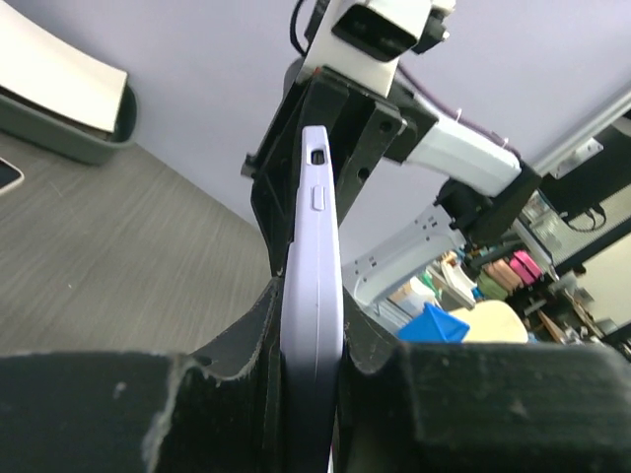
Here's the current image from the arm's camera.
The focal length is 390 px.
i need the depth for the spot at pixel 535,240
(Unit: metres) 1.011 meters
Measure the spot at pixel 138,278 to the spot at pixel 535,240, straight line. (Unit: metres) 0.953 meters
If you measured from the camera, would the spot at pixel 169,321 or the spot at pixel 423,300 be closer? the spot at pixel 169,321
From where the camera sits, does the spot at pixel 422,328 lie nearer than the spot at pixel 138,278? nope
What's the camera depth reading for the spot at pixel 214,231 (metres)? 0.736 meters
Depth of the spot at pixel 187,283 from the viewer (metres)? 0.596 meters
